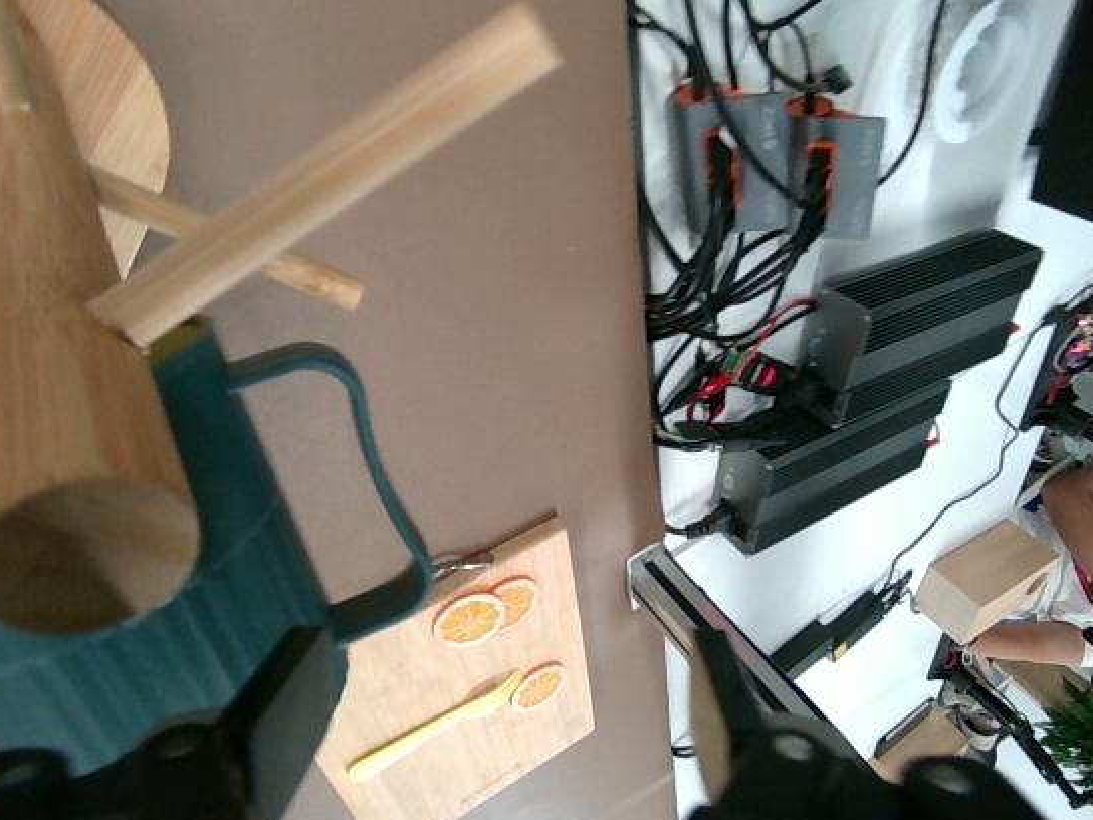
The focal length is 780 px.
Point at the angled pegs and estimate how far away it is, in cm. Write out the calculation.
Location: (332, 173)
Edge pixels: (109, 325), (545, 30)
Span in the image = sqrt((545 - 109)**2 + (325 - 30)**2) = 526 px
Actual span ~ 7.6 cm
Depth = focal length * actual span / span in the image = 780 * 7.6 / 526 = 11.3 cm
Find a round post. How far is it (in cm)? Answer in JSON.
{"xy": [49, 406], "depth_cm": 9.3}
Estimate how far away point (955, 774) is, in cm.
10.2
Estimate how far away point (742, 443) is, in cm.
63.6
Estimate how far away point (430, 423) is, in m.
0.497
